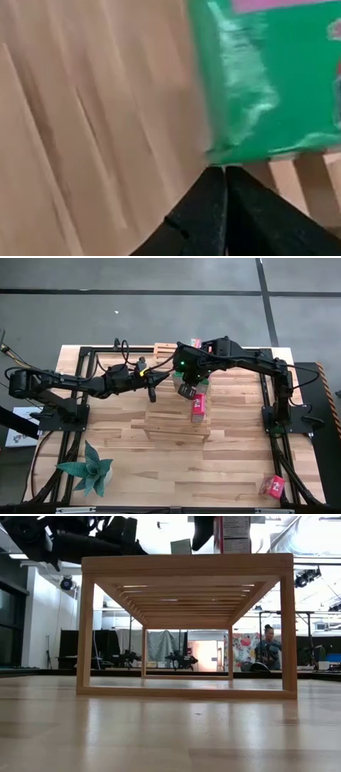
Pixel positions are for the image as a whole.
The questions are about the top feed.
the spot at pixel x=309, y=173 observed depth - 21 cm.
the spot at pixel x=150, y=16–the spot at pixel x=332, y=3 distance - 12 cm.
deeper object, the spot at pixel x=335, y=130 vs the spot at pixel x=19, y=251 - The spot at pixel x=19, y=251.
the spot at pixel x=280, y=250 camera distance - 6 cm.
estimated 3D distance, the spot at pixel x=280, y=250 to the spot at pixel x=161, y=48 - 15 cm.
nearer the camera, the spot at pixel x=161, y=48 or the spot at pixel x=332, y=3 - The spot at pixel x=332, y=3.
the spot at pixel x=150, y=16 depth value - 21 cm.
